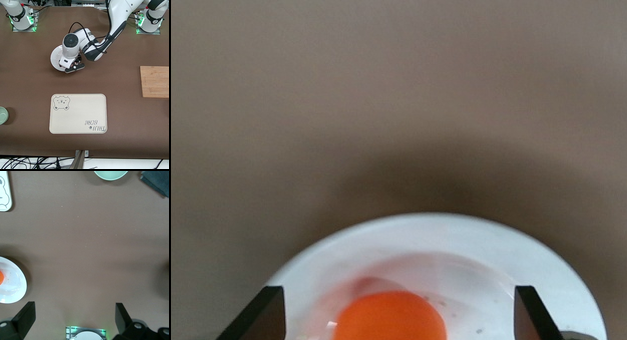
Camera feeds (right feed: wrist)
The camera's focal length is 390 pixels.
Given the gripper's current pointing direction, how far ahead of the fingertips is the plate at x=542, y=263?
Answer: 66 mm
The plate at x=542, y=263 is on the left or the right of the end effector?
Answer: Right
